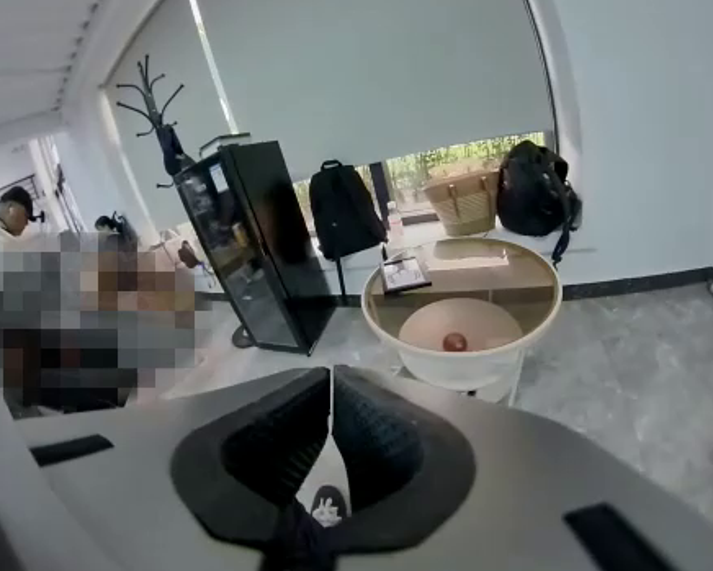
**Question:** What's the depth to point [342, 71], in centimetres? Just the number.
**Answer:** 101.8

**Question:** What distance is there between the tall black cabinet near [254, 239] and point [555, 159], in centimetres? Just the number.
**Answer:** 135.8

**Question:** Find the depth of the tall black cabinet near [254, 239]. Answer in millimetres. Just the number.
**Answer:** 1027

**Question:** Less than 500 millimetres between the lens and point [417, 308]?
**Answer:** No

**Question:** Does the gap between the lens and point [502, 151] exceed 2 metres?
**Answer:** No

